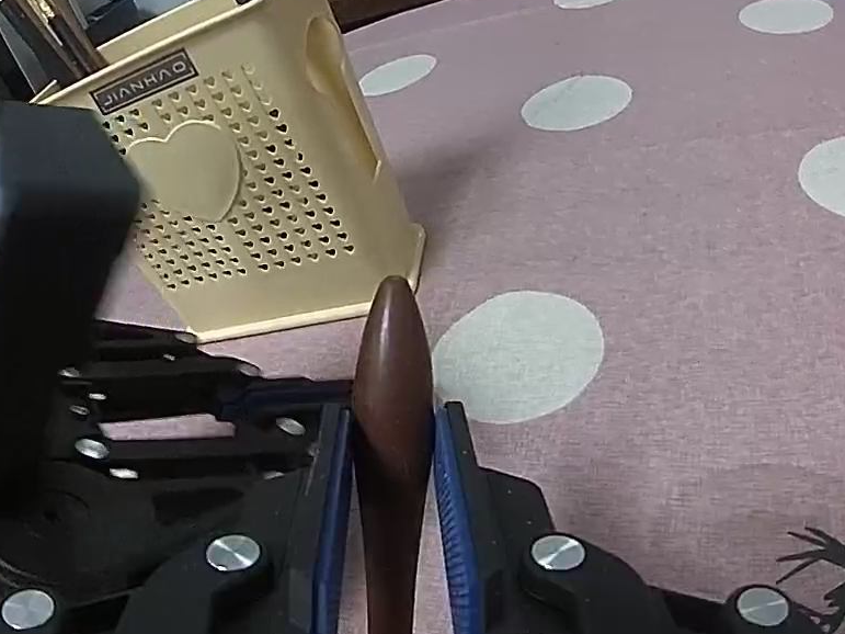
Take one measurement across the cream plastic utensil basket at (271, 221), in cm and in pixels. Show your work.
Physical size ≈ 16.8 cm
Edges: (167, 13), (297, 326)
Apparent size = √((297 - 167)² + (326 - 13)²) = 339 px
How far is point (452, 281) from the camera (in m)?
0.314
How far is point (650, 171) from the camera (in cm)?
31.8
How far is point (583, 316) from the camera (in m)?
0.263
